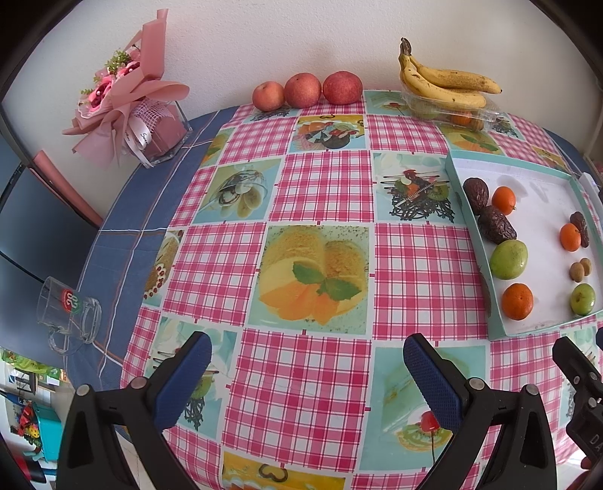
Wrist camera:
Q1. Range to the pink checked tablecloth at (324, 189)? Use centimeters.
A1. 27.3 cm

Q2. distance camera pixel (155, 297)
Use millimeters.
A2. 255 mm

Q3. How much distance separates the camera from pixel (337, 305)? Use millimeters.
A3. 209 mm

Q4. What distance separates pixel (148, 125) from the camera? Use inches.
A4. 11.4 in

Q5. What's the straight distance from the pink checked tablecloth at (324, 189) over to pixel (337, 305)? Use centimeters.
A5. 14.6 cm

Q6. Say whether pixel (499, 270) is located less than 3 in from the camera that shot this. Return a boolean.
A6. false

